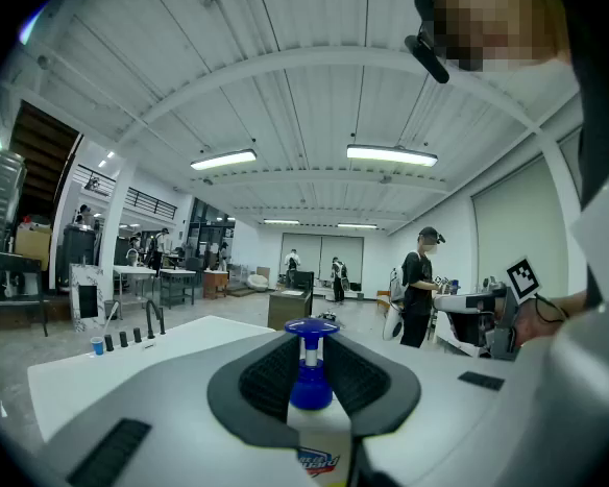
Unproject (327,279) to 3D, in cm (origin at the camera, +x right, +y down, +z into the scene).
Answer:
(78.9, 123.1, 517.4)

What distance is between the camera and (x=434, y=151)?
174.5 cm

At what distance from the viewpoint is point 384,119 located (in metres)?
1.495

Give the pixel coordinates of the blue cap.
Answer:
[311,361]

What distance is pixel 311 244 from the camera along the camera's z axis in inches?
209.74

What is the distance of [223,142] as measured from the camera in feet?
6.987

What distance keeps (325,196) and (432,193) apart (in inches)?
97.69

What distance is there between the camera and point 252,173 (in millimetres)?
3001

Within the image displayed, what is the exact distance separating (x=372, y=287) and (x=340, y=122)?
4.998 metres

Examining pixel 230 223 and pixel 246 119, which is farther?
pixel 230 223

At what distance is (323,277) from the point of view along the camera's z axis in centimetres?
520.8

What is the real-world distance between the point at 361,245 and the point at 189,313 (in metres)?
5.088

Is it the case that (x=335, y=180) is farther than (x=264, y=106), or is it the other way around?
(x=335, y=180)

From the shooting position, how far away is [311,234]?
533.2 centimetres

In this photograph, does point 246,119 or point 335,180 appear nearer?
point 246,119

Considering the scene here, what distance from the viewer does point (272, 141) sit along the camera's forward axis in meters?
2.134

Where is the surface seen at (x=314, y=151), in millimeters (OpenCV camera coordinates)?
(149, -1450, 2300)

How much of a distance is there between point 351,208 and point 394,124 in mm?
2868
